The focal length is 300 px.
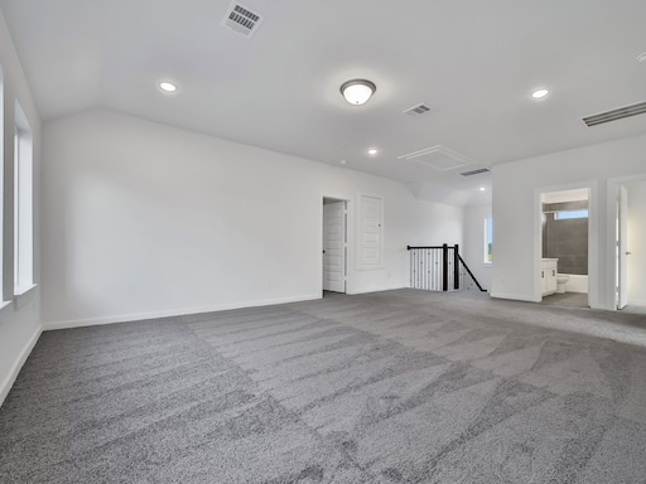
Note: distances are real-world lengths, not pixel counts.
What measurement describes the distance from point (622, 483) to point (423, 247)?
21.8 feet

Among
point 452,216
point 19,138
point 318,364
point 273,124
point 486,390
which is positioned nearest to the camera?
point 486,390

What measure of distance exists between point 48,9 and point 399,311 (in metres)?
4.75

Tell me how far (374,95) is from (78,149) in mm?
3584

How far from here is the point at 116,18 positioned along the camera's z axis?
7.41 ft

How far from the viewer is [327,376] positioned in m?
2.23

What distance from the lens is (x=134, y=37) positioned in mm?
2466

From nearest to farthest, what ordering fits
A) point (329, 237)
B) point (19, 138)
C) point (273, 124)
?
point (19, 138), point (273, 124), point (329, 237)

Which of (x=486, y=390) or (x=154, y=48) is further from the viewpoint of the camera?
(x=154, y=48)

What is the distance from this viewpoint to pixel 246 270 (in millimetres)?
4889

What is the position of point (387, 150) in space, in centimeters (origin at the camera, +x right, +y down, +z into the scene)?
(113, -159, 527)

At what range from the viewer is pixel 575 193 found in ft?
23.6

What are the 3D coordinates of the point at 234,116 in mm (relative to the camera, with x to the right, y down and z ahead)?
(-1165, -1635, 3928)

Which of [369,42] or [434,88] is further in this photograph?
[434,88]

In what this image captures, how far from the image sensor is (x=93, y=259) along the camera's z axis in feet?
12.0

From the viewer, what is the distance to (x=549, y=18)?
2277mm

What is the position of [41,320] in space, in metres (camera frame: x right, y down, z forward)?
(-3.16, 0.89, 3.31)

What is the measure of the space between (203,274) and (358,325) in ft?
7.90

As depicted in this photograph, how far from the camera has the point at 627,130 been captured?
169 inches

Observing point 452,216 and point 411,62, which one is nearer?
point 411,62

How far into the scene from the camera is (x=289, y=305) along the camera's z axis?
504 centimetres

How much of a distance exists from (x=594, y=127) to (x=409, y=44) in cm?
347

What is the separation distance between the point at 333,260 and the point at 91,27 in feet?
17.5
